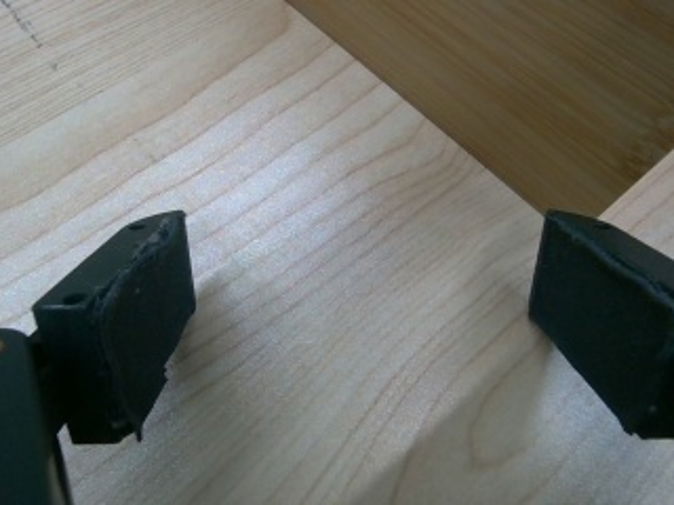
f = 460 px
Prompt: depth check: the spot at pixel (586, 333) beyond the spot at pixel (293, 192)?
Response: no

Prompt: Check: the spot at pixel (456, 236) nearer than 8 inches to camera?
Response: yes

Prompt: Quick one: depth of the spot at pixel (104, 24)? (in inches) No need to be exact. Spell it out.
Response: five inches

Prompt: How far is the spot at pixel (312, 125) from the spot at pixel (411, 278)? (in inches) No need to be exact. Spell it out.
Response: two inches

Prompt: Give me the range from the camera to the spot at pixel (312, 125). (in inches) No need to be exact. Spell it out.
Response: five inches

